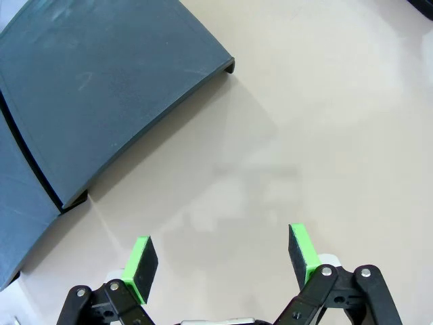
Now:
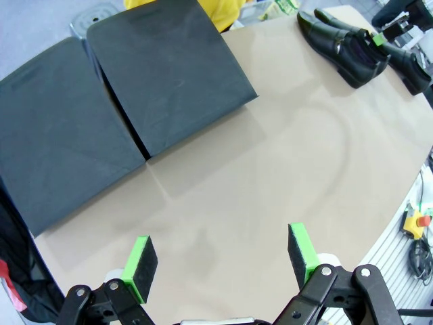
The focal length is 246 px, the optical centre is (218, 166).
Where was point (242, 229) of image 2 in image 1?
[231, 298]
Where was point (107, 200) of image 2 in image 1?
[60, 247]
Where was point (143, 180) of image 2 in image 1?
[90, 223]
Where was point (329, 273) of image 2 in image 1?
on the gripper
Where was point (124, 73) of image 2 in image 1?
[21, 91]
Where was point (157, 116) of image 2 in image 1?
[60, 144]
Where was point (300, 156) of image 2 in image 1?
[347, 159]
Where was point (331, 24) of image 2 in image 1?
out of view
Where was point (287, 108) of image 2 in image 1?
[319, 66]
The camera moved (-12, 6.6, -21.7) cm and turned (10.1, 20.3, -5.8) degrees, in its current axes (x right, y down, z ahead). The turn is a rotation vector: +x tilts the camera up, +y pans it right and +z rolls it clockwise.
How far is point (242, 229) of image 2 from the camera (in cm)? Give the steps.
In image 1: (231, 298)
Lens distortion: too large to triangulate
Depth ≈ 41.1 cm
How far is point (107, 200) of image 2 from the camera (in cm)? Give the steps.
In image 1: (60, 247)
Lens distortion: too large to triangulate
Depth ≈ 37.7 cm
